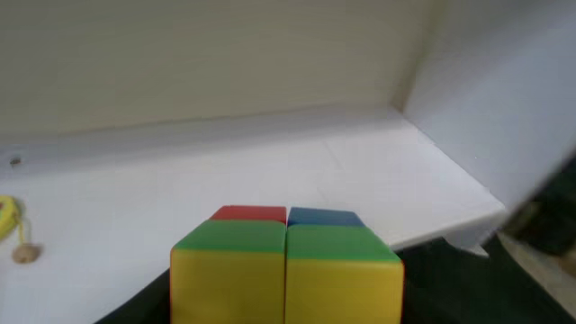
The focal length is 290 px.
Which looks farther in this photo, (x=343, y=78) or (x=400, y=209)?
(x=343, y=78)

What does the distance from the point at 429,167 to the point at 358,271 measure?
1.162 feet

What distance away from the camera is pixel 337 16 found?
0.37 m

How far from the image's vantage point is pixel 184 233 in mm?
265

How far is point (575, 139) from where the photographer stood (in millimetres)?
280

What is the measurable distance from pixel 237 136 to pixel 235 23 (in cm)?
13.2

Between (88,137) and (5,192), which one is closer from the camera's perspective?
(5,192)

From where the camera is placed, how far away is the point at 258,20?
0.34m

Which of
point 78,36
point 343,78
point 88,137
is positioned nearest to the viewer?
point 78,36

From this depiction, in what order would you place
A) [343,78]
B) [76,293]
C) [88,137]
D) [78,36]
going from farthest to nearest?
[343,78] > [88,137] > [78,36] > [76,293]

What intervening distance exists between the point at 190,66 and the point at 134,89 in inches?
2.80

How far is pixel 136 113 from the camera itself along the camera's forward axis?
1.201 ft

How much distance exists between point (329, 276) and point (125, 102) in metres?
0.36

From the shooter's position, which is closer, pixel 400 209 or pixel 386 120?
pixel 400 209

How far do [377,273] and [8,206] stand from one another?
0.36 metres

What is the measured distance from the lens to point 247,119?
412 mm

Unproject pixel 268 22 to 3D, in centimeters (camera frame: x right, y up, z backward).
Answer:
(-2.3, 17.0, -34.9)

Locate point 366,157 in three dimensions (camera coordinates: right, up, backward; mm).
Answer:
(101, 9, -379)

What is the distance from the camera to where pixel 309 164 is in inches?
14.00

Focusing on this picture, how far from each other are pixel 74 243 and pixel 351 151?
1.022 ft

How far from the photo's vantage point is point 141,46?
31.1 cm

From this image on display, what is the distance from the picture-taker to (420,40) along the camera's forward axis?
43.9 cm

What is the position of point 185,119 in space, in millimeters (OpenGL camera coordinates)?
(-136, 61, -391)
